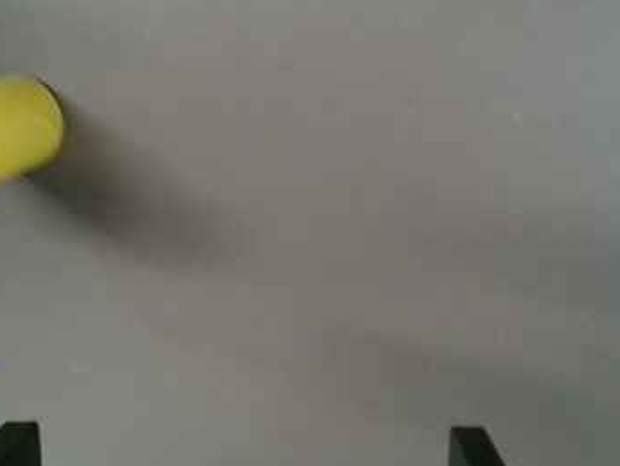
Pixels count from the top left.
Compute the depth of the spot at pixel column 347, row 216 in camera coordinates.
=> 0.342 metres.
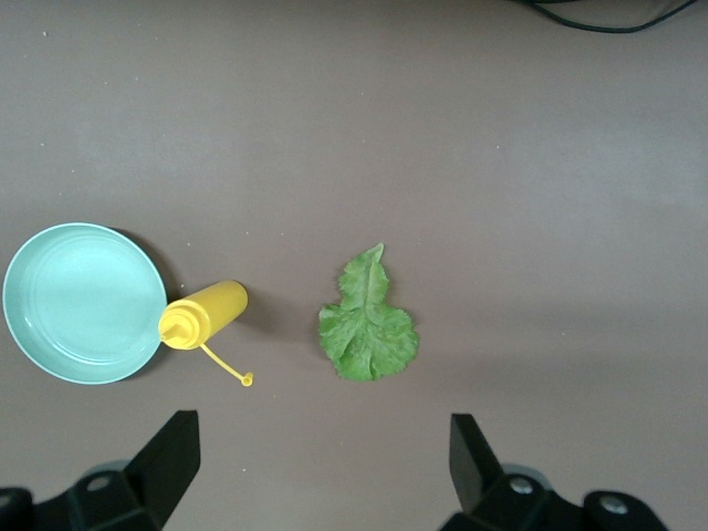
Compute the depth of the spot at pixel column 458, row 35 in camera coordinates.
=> 0.491 metres.
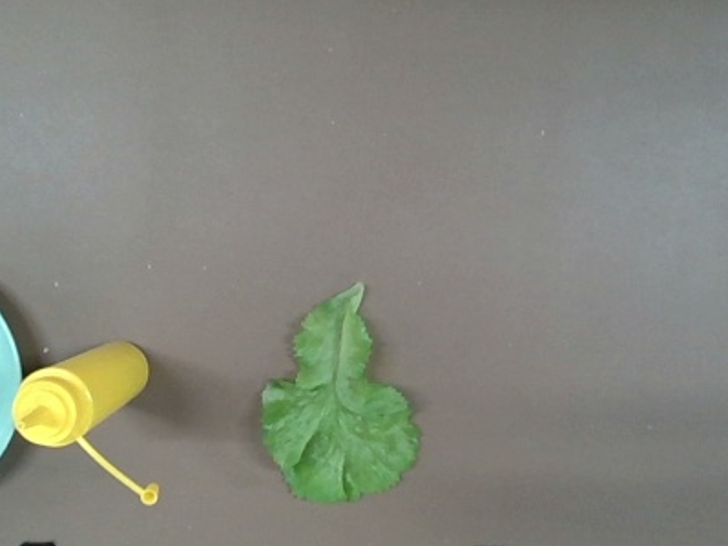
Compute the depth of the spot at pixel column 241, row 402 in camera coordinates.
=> 0.547 metres.
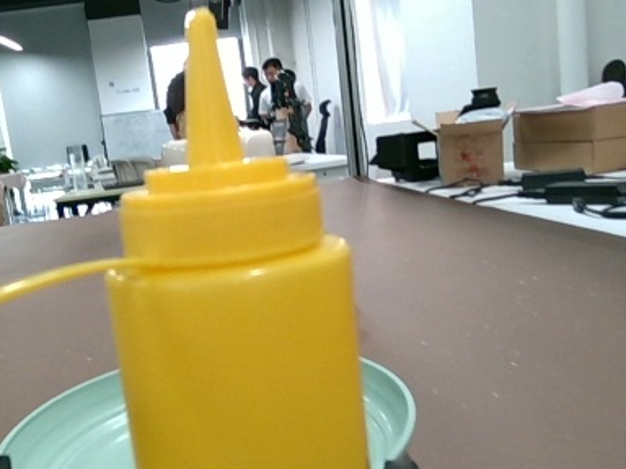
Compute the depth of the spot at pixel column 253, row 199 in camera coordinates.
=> 0.102 metres.
